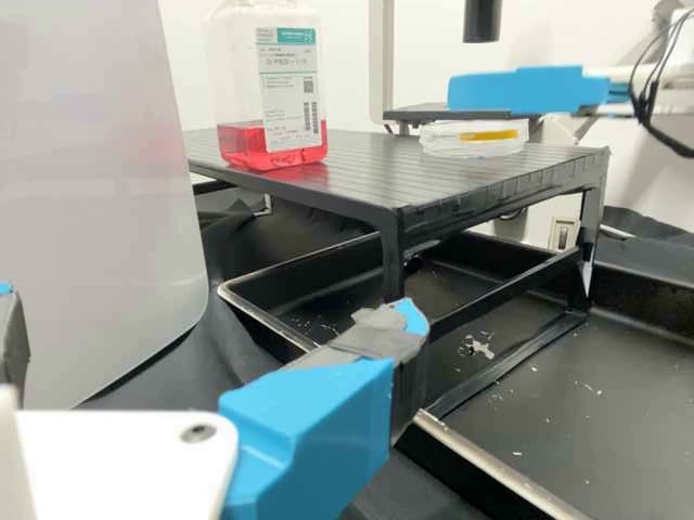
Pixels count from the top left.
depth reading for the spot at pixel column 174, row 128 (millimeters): 382
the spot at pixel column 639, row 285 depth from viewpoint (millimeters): 408
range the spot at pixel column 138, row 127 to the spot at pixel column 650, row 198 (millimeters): 652
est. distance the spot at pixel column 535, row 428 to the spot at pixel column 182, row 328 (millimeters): 284
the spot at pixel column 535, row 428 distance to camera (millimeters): 307
